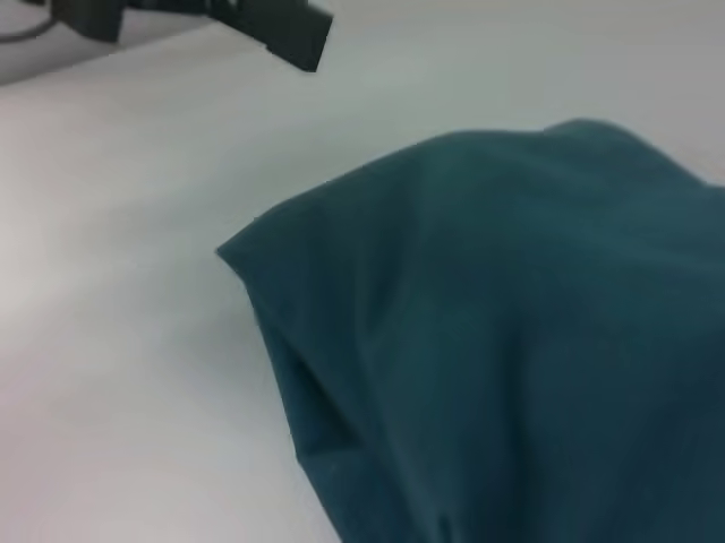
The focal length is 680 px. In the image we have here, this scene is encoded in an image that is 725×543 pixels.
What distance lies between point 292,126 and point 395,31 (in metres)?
0.167

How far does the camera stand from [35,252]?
40.7cm

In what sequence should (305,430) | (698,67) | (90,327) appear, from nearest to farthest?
(305,430) → (90,327) → (698,67)

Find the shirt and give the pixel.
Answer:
(510,341)

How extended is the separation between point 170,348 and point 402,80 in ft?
0.931

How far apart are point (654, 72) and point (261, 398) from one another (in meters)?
0.341

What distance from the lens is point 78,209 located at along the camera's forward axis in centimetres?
43.8

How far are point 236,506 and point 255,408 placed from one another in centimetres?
4.4

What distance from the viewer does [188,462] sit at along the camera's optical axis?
272mm

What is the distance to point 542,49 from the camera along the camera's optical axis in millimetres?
515

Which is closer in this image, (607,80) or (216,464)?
(216,464)

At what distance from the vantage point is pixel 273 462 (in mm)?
266

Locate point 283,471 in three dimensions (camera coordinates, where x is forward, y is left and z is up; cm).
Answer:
(26.2, 3.3, -7.6)

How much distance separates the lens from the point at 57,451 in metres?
0.287

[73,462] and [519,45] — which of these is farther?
[519,45]

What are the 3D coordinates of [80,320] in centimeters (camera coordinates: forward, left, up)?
(35.1, 14.7, -2.4)

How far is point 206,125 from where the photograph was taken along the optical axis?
1.659 ft

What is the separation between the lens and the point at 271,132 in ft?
1.574
